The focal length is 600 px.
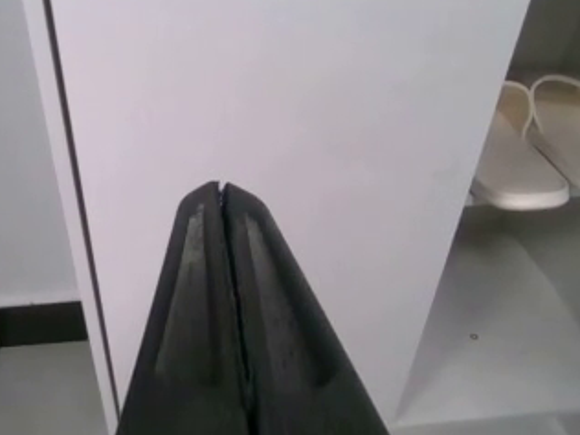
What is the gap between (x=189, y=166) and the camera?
0.395 metres

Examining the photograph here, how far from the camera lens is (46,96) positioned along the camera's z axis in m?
0.340

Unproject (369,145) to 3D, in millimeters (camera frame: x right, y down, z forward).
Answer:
(49, -46, 417)

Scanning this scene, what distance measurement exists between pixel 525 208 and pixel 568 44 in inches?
11.65

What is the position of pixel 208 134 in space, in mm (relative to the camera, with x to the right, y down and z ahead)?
(-52, -52, 384)

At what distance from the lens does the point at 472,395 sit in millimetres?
686

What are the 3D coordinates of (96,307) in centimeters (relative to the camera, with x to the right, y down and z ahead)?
(-14.9, 6.9, 45.2)

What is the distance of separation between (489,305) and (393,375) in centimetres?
23.3

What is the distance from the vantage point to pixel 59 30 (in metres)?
0.320

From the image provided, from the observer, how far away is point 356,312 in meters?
0.519

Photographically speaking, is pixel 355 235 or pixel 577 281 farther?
pixel 577 281

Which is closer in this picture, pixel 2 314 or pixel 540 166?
pixel 540 166

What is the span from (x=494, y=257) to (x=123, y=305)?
53.0 cm

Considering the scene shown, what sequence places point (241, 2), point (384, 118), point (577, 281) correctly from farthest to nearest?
point (577, 281) → point (384, 118) → point (241, 2)

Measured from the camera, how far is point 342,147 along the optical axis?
1.357 ft

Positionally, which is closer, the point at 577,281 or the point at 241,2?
the point at 241,2

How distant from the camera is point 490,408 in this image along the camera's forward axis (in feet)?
2.224

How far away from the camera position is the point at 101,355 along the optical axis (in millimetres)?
485

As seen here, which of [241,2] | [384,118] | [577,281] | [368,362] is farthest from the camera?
[577,281]

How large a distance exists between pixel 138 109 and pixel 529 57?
0.529 m

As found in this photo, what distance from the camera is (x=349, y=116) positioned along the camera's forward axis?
0.399 meters

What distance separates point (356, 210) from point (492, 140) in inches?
8.53

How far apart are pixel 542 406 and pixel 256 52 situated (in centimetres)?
51.7
